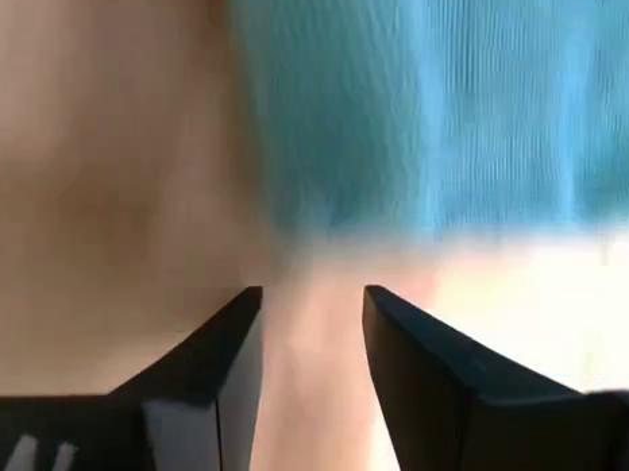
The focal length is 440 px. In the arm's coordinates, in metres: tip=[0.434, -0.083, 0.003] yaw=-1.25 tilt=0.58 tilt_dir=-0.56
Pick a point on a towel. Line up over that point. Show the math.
Towel: at (446, 108)
Spot straight below the gripper: (302, 298)
Error right in the image: about 0.048 m
Error up in the image: about 0.057 m
Image right, in the arm's axes = (cos(yaw), sin(yaw)) = (cos(-1.25), sin(-1.25)) = (0.315, -0.949)
Image up, in the arm's axes = (-sin(yaw), cos(yaw)) = (0.949, 0.315)
Move = error right * image right + error up * image up = 0.048 * (0.315, -0.949) + 0.057 * (0.949, 0.315) = (0.069, -0.028) m
Goal = tip + move = (0.434, -0.083) + (0.069, -0.028) = (0.503, -0.111) m
Length of the move = sqrt(0.069^2 + (-0.028)^2) = 0.074 m
Already lined up (within 0.02 m)? 0.074 >= 0.02, so no
